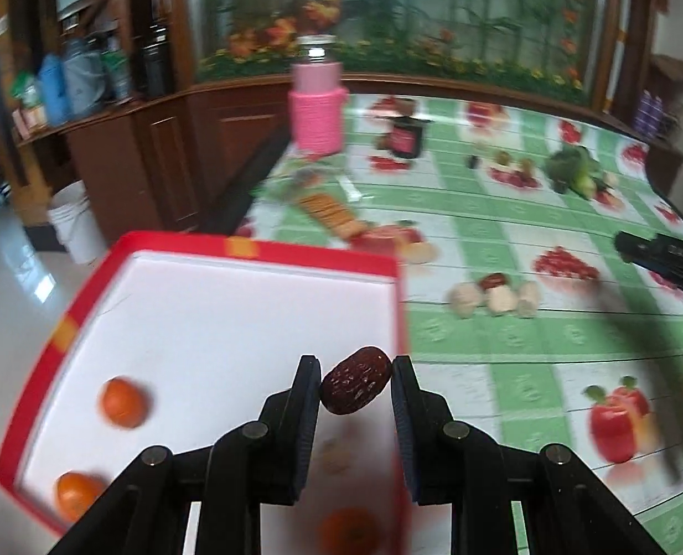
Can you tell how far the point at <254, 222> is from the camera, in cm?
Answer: Approx. 37 cm
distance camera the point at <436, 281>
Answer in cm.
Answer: Approx. 30 cm
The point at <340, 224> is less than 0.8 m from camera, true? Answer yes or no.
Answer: Yes
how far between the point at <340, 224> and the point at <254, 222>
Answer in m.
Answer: Approx. 0.10 m
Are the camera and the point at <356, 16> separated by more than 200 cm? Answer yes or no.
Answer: No
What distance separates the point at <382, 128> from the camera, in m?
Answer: Approx. 0.58 m
